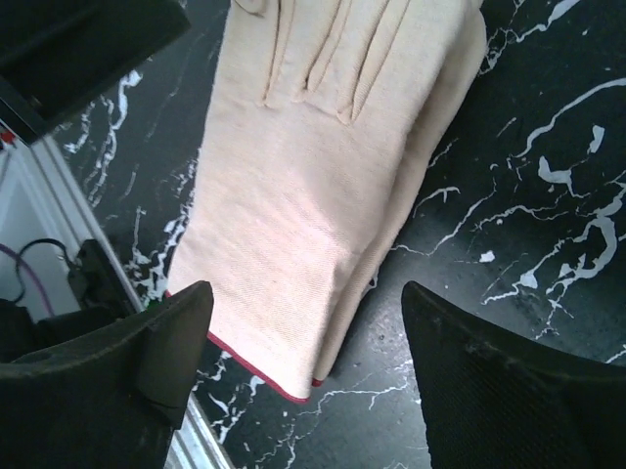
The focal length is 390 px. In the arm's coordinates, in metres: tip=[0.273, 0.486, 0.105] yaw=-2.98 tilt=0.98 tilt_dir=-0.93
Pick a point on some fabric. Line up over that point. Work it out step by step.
Fabric: pixel (325, 83)
Going straight down, the gripper lands at: (376, 272)
Offset right in the picture ≈ -0.017 m
Offset up in the picture ≈ 0.094 m
Picture right, in the arm's axes = (cos(yaw), sin(yaw)) = (cos(-2.98), sin(-2.98)) = (-0.987, -0.161)
Picture up, in the arm's axes = (-sin(yaw), cos(yaw)) = (0.161, -0.987)
Move = offset right × picture right + offset up × picture up = -0.017 × (-0.987, -0.161) + 0.094 × (0.161, -0.987) = (0.032, -0.090) m
Target = tip + move = (0.273, 0.486) + (0.032, -0.090) = (0.305, 0.396) m
Length of the move = √(0.032² + (-0.090)²) = 0.096 m
Lined up to begin with (within 0.02 m)? 0.096 ≥ 0.02, so no
